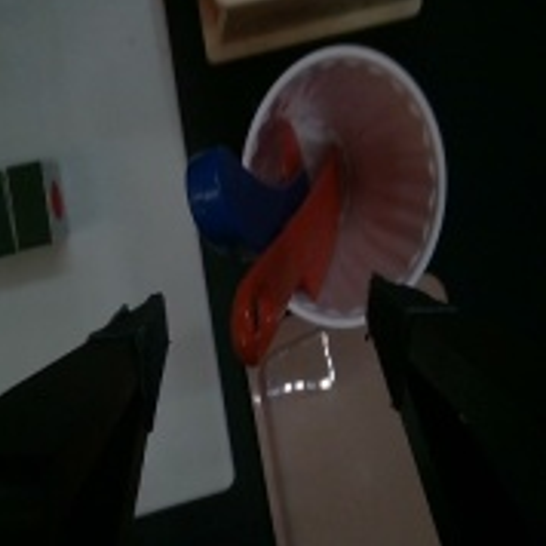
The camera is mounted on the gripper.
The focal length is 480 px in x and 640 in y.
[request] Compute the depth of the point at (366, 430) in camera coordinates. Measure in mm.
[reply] From the lens, the point at (366, 430) is about 373 mm away.
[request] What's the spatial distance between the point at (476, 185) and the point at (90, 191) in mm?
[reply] The distance of the point at (476, 185) from the point at (90, 191) is about 284 mm.
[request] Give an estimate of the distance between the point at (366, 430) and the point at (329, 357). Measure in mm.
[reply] Taking depth into account, the point at (366, 430) and the point at (329, 357) are 53 mm apart.
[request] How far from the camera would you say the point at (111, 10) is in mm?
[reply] The point at (111, 10) lies at roughly 312 mm from the camera.
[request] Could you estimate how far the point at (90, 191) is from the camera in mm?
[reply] Seen from the camera, the point at (90, 191) lies at a depth of 320 mm.
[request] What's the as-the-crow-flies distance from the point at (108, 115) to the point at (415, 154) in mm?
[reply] The real-world distance between the point at (108, 115) and the point at (415, 154) is approximately 199 mm.
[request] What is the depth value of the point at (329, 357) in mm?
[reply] Relative to the camera, the point at (329, 357) sits at a depth of 362 mm.
